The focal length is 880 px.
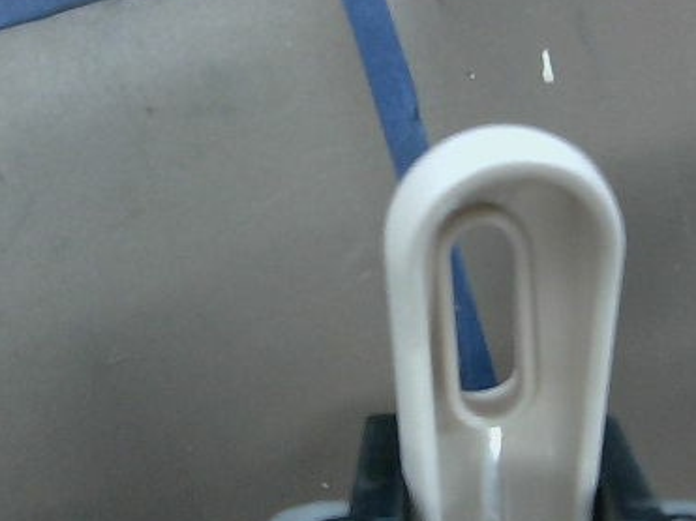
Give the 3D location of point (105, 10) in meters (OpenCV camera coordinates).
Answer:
(-0.057, -0.060, 0.214)

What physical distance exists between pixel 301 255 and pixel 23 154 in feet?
0.233

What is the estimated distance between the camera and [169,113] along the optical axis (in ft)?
0.712

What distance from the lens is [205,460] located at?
0.760 feet

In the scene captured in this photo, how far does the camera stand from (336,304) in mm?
223

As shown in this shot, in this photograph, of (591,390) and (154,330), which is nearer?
(591,390)

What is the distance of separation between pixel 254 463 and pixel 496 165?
142 millimetres

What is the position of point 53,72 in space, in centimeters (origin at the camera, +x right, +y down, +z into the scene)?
(-7.0, -4.5, 21.7)

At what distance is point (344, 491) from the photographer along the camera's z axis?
23.2 cm

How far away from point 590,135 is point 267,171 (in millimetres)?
81

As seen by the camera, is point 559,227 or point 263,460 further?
point 263,460

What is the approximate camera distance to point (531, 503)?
5.79 inches

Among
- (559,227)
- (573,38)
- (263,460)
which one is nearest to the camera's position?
(559,227)

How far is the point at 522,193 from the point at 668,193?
0.106 metres

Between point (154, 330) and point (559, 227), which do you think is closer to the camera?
point (559, 227)

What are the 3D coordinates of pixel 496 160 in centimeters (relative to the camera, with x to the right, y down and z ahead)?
(1.9, -1.3, 11.3)

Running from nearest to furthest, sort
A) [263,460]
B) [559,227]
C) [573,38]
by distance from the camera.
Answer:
[559,227], [573,38], [263,460]

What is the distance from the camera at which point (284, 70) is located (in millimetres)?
214

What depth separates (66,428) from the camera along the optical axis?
0.232 meters

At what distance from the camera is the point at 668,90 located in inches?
8.30

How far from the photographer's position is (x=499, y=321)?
22.2 centimetres

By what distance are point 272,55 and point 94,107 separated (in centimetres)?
4.5
